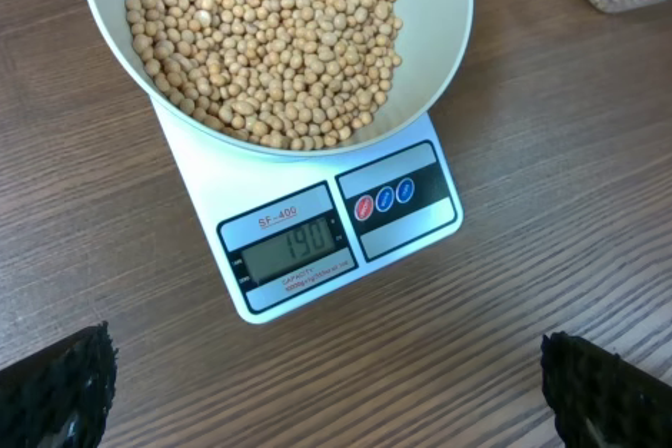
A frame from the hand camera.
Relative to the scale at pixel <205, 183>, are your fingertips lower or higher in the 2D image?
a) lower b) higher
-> a) lower
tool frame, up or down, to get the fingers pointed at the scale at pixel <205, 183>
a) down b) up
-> a) down
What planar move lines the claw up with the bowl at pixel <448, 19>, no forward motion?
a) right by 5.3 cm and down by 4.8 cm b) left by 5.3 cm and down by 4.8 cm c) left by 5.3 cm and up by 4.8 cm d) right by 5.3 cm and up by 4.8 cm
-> d) right by 5.3 cm and up by 4.8 cm
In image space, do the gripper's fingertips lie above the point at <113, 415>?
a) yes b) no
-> a) yes
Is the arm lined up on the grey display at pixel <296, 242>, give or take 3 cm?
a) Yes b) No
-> b) No
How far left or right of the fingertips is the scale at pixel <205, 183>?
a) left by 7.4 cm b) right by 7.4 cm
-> a) left by 7.4 cm
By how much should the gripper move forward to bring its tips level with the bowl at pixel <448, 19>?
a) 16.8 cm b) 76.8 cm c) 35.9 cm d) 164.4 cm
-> a) 16.8 cm
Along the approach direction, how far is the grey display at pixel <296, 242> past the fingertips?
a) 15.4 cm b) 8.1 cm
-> a) 15.4 cm
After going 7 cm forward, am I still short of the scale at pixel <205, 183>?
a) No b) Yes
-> b) Yes
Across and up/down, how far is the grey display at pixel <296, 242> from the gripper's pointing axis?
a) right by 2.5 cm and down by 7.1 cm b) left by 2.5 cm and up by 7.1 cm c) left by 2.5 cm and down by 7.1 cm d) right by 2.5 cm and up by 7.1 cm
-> c) left by 2.5 cm and down by 7.1 cm
